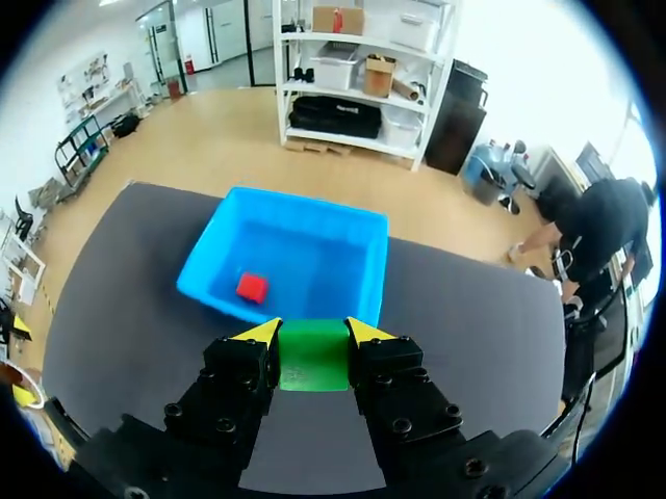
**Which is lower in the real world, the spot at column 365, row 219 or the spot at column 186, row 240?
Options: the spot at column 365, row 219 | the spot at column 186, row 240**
the spot at column 186, row 240

